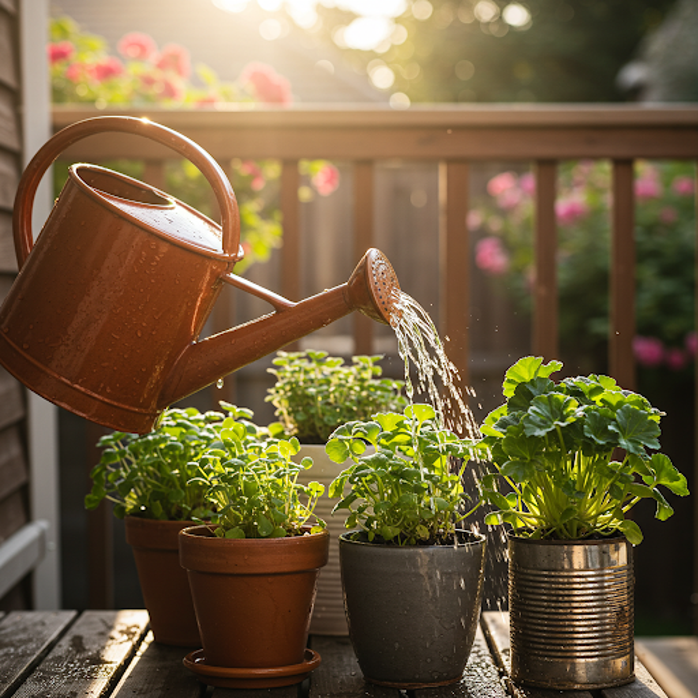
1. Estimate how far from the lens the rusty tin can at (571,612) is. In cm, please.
103.0 cm
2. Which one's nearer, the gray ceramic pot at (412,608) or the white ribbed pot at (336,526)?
the gray ceramic pot
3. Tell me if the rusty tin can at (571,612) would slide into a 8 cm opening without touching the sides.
no
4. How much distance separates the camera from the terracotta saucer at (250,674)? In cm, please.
104.3 cm
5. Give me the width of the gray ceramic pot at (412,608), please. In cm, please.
11.5 cm
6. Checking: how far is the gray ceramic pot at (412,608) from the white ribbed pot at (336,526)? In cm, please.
17.6 cm
